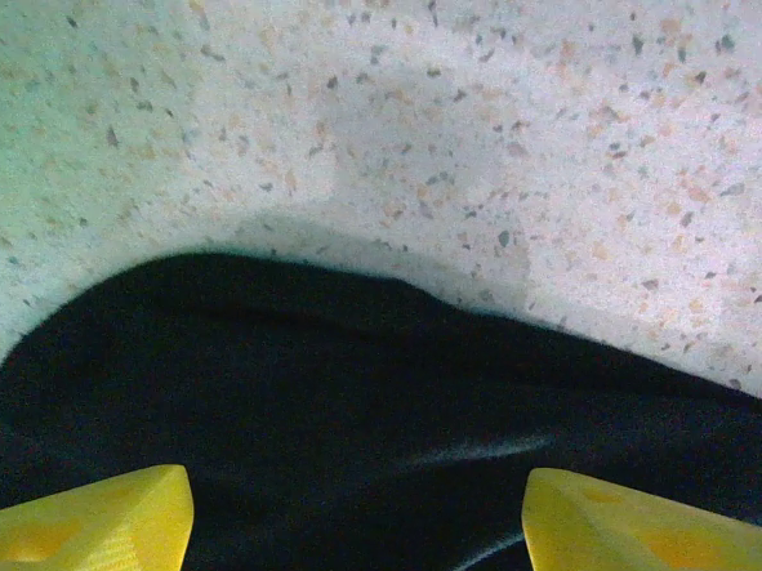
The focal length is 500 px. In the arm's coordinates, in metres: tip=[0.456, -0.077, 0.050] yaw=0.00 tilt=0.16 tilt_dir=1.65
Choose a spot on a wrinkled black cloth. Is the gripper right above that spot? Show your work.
Wrinkled black cloth: at (359, 425)
Going straight down, the gripper lands at: (359, 395)
Gap right in the image ≈ 0.000 m
Gap up in the image ≈ -0.008 m
Image right, in the arm's axes = (cos(yaw), sin(yaw)) = (cos(0.00), sin(0.00)) = (1.000, 0.000)
Image up, in the arm's axes = (-sin(yaw), cos(yaw)) = (0.000, 1.000)
Move = gap right × image right + gap up × image up = 0.000 × (1.000, 0.000) + (-0.008) × (0.000, 1.000) = (0.000, -0.008) m
Goal = tip + move = (0.456, -0.077) + (0.000, -0.008) = (0.456, -0.085) m
Length of the move = √(0.000² + (-0.008)²) = 0.008 m
Lined up (within 0.02 m)? 0.008 < 0.02, so yes
